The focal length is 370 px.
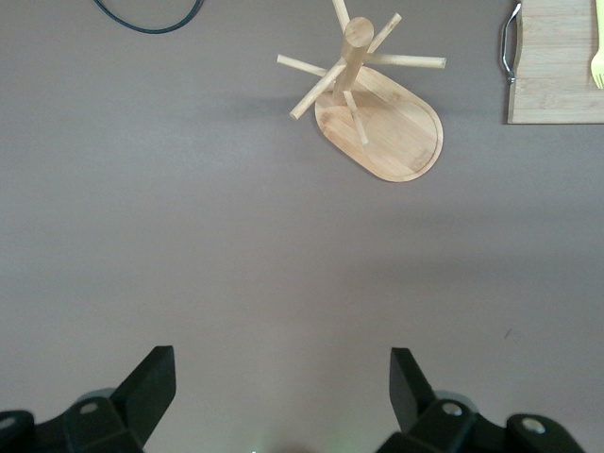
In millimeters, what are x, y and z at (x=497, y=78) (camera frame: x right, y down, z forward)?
(306, -241, 575)

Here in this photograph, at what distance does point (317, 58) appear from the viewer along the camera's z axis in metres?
0.58

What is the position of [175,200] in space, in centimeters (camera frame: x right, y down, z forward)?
(-22.3, -5.1, 62.6)

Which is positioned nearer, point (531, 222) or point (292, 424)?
point (531, 222)

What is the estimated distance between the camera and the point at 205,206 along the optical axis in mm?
625

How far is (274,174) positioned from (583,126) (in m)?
0.51

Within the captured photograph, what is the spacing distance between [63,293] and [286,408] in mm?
460

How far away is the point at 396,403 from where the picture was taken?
140mm

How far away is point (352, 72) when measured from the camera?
1.269ft

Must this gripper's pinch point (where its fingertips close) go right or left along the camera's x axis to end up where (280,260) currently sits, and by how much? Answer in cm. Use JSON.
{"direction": "left", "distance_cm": 3.2}

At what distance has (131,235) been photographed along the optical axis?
25.14 inches

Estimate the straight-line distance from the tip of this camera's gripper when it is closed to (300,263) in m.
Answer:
0.47

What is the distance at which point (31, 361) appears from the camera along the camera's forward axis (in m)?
0.69

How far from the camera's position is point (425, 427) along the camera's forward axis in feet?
0.32

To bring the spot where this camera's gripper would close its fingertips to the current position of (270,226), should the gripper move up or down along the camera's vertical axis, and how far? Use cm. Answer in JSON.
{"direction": "up", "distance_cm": 7.0}

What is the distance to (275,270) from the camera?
0.64 metres

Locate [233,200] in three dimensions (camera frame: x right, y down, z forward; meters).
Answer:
(-0.121, -0.051, 0.622)

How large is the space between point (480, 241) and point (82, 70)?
72.2 centimetres

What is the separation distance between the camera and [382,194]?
611 mm

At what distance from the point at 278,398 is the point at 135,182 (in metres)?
0.47

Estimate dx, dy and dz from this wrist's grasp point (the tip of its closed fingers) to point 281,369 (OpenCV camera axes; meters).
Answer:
(-0.032, 0.192, 0.505)

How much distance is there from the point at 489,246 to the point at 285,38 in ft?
1.58

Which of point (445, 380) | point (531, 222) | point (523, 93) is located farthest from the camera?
point (445, 380)

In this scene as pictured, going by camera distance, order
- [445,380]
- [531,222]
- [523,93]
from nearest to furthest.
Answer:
[523,93] < [531,222] < [445,380]

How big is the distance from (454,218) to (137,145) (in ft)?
1.80

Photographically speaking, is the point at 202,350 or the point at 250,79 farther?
the point at 202,350
